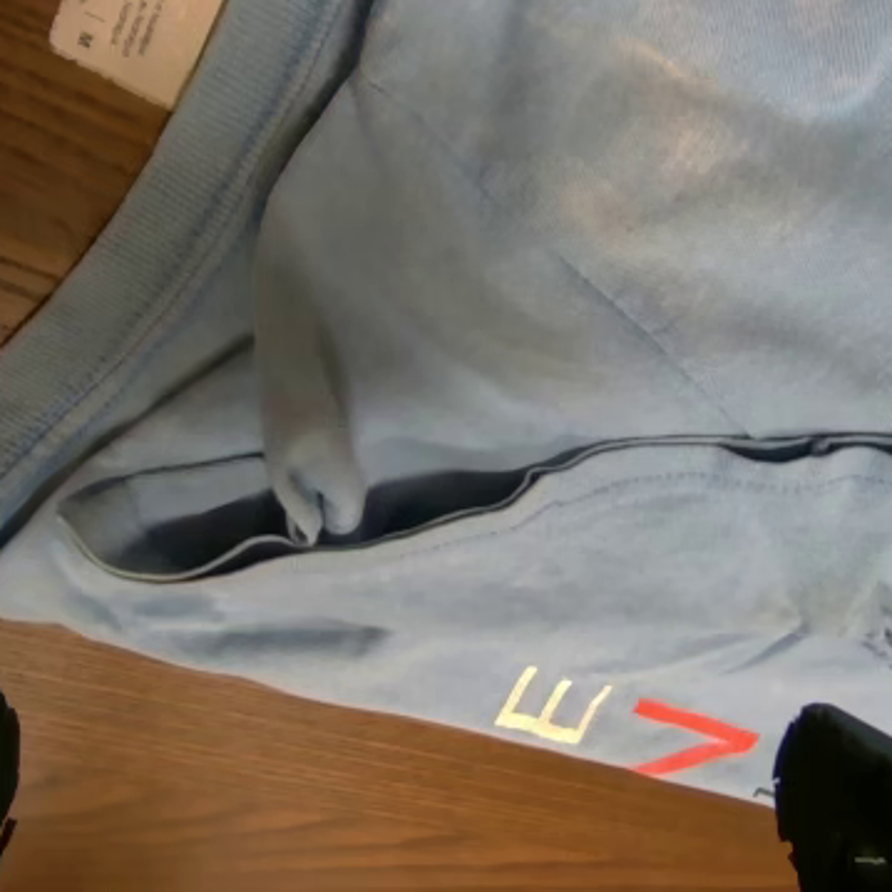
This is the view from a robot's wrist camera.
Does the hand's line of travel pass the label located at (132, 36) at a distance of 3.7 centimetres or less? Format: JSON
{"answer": false}
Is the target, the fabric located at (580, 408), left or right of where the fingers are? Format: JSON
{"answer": "right"}
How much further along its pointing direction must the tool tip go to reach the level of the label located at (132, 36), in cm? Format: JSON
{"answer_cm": 8.3}
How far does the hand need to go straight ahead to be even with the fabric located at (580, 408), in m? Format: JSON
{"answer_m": 0.095}
